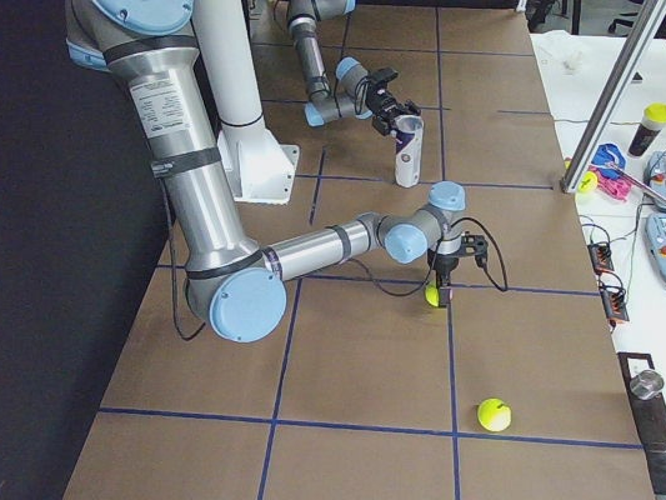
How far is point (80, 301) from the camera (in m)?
1.079
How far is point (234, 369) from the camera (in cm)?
109.6
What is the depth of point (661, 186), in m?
1.565
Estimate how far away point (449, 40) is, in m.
1.989
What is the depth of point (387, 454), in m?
0.983
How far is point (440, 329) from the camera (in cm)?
116.0
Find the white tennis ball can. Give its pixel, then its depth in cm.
(409, 126), 133.2 cm
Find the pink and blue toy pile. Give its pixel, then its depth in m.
(612, 176), 1.610 m
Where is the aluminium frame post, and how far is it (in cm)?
(646, 34), 103.2 cm
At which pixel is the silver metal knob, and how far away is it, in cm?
(645, 385), 108.0 cm
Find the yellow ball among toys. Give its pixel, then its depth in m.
(589, 183), 1.545 m
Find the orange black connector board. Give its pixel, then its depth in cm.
(612, 293), 130.4 cm
